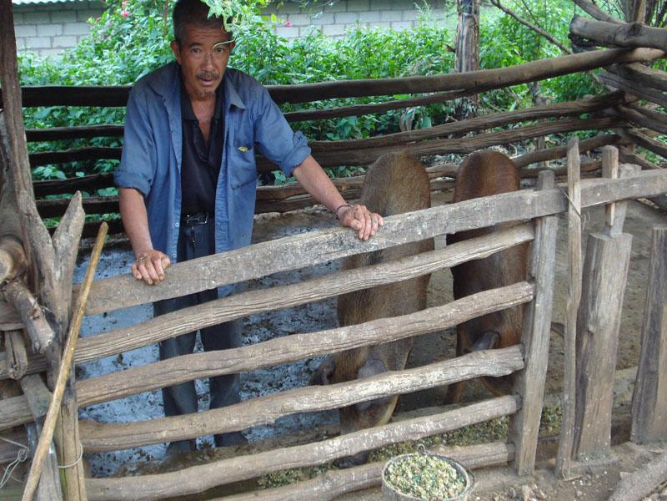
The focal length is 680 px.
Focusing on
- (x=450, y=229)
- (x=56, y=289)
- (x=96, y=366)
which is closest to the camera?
(x=56, y=289)

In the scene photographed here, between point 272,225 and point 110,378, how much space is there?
4.12 metres

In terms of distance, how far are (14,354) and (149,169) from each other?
106 centimetres

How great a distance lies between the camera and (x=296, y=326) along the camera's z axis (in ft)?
17.0

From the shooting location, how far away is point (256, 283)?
5.80m

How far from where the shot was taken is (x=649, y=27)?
4.61 meters

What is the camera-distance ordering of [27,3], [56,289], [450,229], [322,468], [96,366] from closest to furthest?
[56,289] < [450,229] < [322,468] < [96,366] < [27,3]

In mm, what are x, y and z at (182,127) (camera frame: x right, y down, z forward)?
(-721, -586, 3219)

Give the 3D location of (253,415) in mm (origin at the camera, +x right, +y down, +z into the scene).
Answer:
(-345, 705, 2895)

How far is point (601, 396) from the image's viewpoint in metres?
3.30

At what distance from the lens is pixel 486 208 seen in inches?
116

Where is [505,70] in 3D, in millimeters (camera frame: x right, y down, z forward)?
(1433, -1495, 5625)

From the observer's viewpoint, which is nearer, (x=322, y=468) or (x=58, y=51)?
(x=322, y=468)

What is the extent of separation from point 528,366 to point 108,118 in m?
6.21

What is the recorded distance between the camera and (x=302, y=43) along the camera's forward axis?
30.5 feet

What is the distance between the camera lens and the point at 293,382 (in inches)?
182

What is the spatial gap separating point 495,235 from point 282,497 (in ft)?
4.94

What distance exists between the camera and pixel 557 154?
6945 mm

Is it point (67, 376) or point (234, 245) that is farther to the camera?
point (234, 245)

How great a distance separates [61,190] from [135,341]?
387 centimetres

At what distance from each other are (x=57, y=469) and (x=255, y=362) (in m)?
0.84

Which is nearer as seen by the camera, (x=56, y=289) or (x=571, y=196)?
(x=56, y=289)

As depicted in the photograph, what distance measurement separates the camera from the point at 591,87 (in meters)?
8.70
